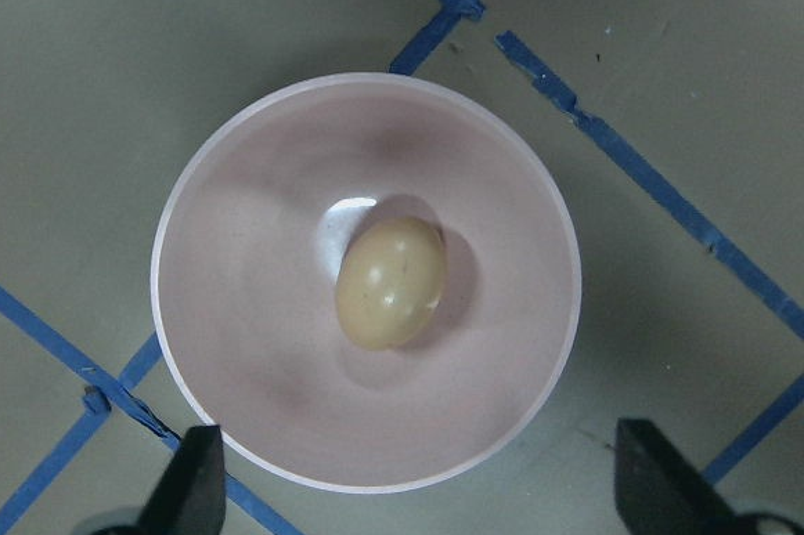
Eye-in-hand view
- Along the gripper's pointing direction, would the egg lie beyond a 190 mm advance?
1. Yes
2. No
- 2
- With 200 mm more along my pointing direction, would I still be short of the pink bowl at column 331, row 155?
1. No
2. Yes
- 1
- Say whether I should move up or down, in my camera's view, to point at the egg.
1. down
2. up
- 2
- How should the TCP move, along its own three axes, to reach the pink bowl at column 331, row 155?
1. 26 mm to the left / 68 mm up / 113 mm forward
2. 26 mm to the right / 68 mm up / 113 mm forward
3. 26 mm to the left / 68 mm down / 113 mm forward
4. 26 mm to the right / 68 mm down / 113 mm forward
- 1
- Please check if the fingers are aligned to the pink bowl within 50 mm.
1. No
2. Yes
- 1
